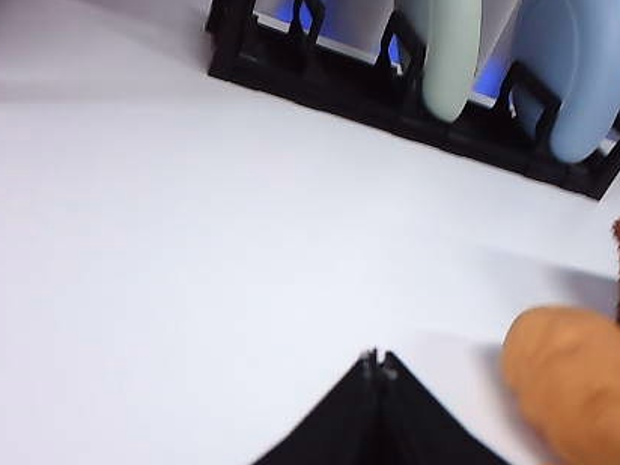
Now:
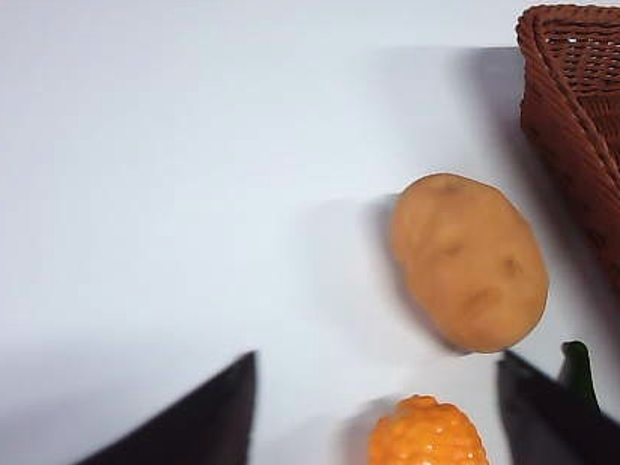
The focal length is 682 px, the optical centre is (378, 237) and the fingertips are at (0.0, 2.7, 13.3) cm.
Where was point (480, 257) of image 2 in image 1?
[599, 356]
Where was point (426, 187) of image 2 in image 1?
[540, 309]
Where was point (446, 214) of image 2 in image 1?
[562, 321]
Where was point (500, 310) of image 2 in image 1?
out of view
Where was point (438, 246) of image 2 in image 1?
[556, 347]
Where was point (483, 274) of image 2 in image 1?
[604, 372]
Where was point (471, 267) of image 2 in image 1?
[592, 362]
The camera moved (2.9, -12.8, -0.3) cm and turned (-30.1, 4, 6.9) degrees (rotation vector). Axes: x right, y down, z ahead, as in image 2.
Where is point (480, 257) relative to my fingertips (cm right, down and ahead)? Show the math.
In image 1: (599, 356)
Lens distortion: small
Without the rotation = (599, 356) rotated by (30.1, -4, -6.9) degrees = (548, -39)
Shift in y = -39 − 257 = -296 px
Pixels from centre = -39 − 237 = -276 px
Depth = (focal length × move down − pixels from centre × move ahead) / shift = (682 × (-12.8) − (-276) × (-0.3)) / (-296) = (-8729.6 − 82.8) / (-296) = -8812.4 / (-296) = 29.8 cm
Right of the camera = (x − centre x) × depth / focal length = (480 − 378) × 29.8 / 682 = 4.5 cm
Down from the camera = (y − centre y) × depth / focal length = (257 − 237) × 29.8 / 682 = 0.9 cm
From the fingertips = (right, down, depth) − fingertips = (4.5, 0.9, 29.8) − (0.0, 2.7, 13.3) = (4.5, -1.8, 16.5) cm
Is that point where the fingertips would close? no
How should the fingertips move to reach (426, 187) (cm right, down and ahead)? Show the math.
In image 1: (540, 309)
Lens distortion: small
Without the rotation = (540, 309) rotated by (30.1, -4, -6.9) degrees = (487, -85)
Shift in y = -85 − 187 = -272 px
Pixels from centre = -85 − 237 = -322 px
Depth = (focal length × move down − pixels from centre × move ahead) / shift = (682 × (-12.8) − (-322) × (-0.3)) / (-272) = (-8729.6 − 96.6) / (-272) = -8826.2 / (-272) = 32.4 cm
Right of the camera = (x − centre x) × depth / focal length = (426 − 378) × 32.4 / 682 = 2.3 cm
Down from the camera = (y − centre y) × depth / focal length = (187 − 237) × 32.4 / 682 = -2.4 cm
From the fingertips = (right, down, depth) − fingertips = (2.3, -2.4, 32.4) − (0.0, 2.7, 13.3) = (2.3, -5.1, 19.1) cm
Is that point where the fingertips would close? no
